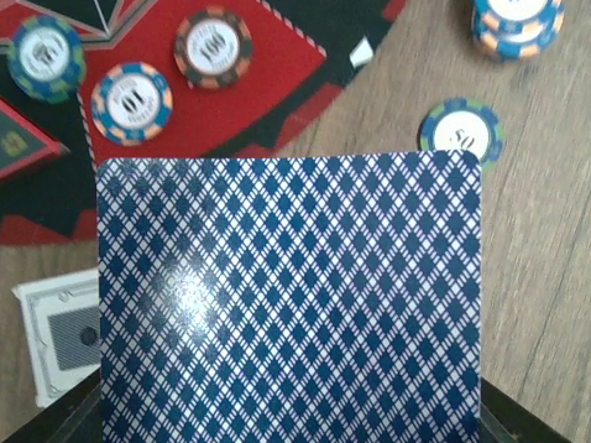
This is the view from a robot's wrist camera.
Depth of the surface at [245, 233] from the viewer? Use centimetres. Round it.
approximately 7 centimeters

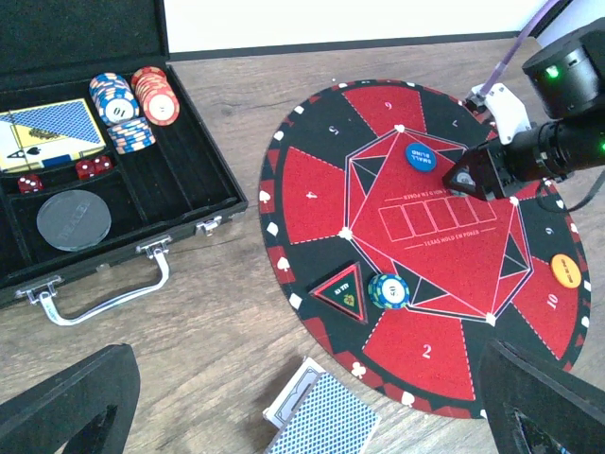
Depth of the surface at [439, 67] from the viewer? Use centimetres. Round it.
approximately 65 centimeters

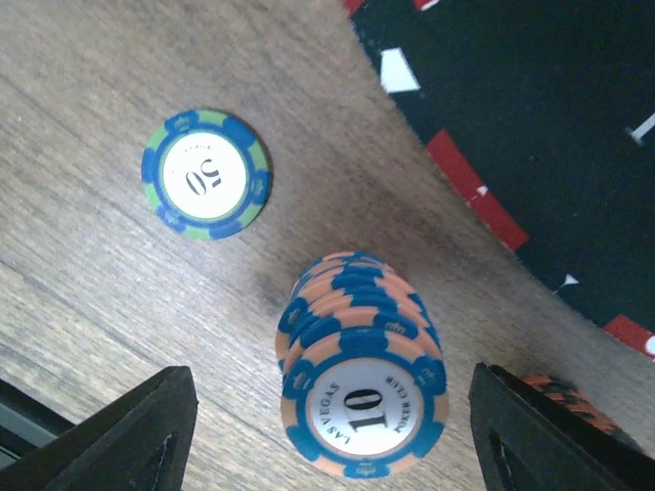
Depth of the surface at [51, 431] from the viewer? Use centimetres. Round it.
approximately 15 centimeters

